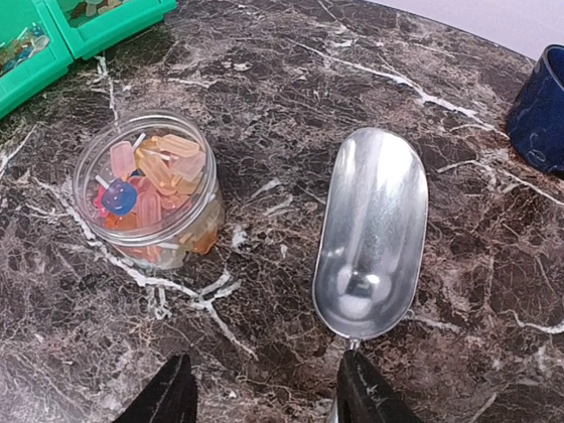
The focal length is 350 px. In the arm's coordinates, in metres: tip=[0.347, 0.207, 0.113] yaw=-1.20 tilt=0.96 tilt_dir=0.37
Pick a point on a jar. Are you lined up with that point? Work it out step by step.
Jar: pixel (186, 226)
Spot straight below the gripper: (268, 369)
Error right in the image ≈ -0.042 m
Error up in the image ≈ 0.070 m
Image right, in the arm's axes = (cos(yaw), sin(yaw)) = (cos(-1.20), sin(-1.20)) = (0.362, -0.932)
Image up, in the arm's axes = (-sin(yaw), cos(yaw)) = (0.932, 0.362)
Move = error right × image right + error up × image up = -0.042 × (0.362, -0.932) + 0.070 × (0.932, 0.362) = (0.050, 0.064) m
New position = tip + move = (0.347, 0.207) + (0.050, 0.064) = (0.397, 0.271) m
Distance to move = √(0.050² + 0.064²) = 0.081 m
Lined up (within 0.02 m)? 0.081 ≥ 0.02, so no
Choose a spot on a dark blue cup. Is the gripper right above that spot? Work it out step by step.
Dark blue cup: pixel (553, 111)
Spot straight below the gripper: (268, 369)
Error right in the image ≈ 0.222 m
Error up in the image ≈ 0.150 m
Image right, in the arm's axes = (cos(yaw), sin(yaw)) = (cos(-1.20), sin(-1.20)) = (0.362, -0.932)
Image up, in the arm's axes = (-sin(yaw), cos(yaw)) = (0.932, 0.362)
Move = error right × image right + error up × image up = 0.222 × (0.362, -0.932) + 0.150 × (0.932, 0.362) = (0.220, -0.153) m
New position = tip + move = (0.347, 0.207) + (0.220, -0.153) = (0.567, 0.054) m
Distance to move = √(0.220² + (-0.153)²) = 0.268 m
Lined up (within 0.02 m)? 0.268 ≥ 0.02, so no
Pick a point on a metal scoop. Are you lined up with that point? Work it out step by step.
Metal scoop: pixel (366, 281)
Spot straight below the gripper: (268, 369)
Error right in the image ≈ 0.052 m
Error up in the image ≈ 0.043 m
Image right, in the arm's axes = (cos(yaw), sin(yaw)) = (cos(-1.20), sin(-1.20)) = (0.362, -0.932)
Image up, in the arm's axes = (-sin(yaw), cos(yaw)) = (0.932, 0.362)
Move = error right × image right + error up × image up = 0.052 × (0.362, -0.932) + 0.043 × (0.932, 0.362) = (0.059, -0.033) m
New position = tip + move = (0.347, 0.207) + (0.059, -0.033) = (0.406, 0.174) m
Distance to move = √(0.059² + (-0.033)²) = 0.068 m
Lined up (within 0.02 m)? 0.068 ≥ 0.02, so no
